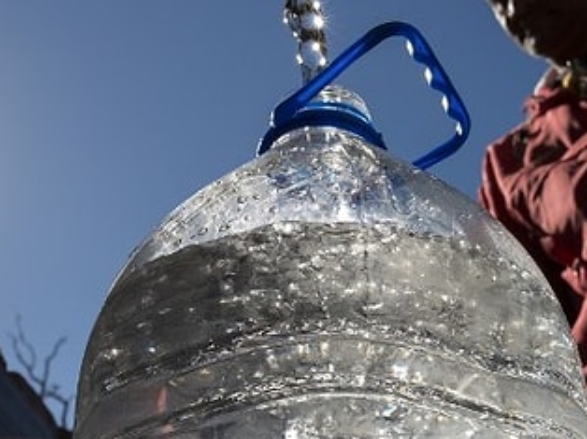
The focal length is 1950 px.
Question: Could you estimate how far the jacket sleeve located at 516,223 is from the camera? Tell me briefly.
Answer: Around 216 centimetres.

